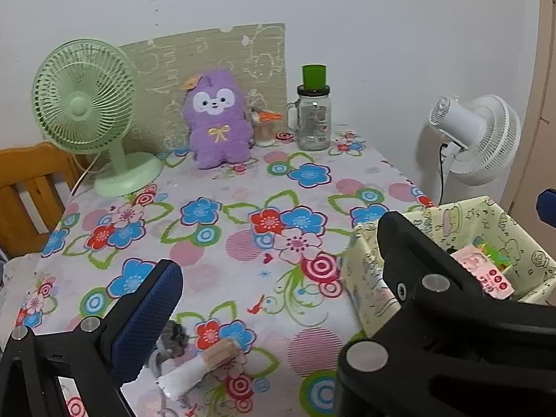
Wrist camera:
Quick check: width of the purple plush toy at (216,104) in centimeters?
about 12.7 centimetres
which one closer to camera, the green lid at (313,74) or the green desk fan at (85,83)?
the green desk fan
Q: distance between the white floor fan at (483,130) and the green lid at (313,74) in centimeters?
about 51.7 centimetres
